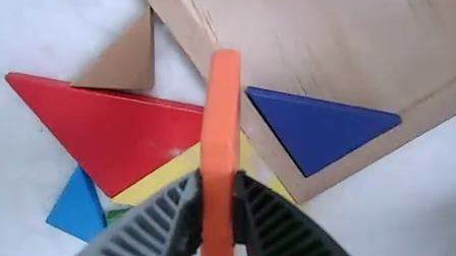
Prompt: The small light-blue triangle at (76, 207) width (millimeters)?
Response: 24 millimeters

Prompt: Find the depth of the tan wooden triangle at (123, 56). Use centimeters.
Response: 19.2 centimeters

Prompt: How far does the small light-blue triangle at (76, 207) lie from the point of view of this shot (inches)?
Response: 8.4 inches

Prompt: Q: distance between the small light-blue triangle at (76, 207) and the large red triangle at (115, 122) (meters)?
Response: 0.048 meters

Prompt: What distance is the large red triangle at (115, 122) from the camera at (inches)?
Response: 7.8 inches

